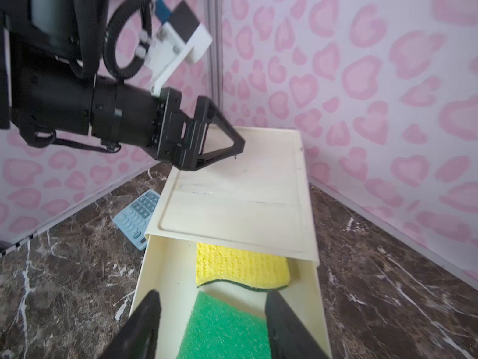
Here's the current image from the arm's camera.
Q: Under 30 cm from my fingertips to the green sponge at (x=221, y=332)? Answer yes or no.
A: yes
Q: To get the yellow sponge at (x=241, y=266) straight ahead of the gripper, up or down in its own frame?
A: down
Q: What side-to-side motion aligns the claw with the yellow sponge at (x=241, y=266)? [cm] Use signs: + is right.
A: +3.4
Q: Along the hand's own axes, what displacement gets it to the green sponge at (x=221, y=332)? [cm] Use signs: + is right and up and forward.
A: (+1.0, -13.5, +6.3)
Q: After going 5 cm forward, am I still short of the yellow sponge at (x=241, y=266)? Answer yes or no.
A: yes
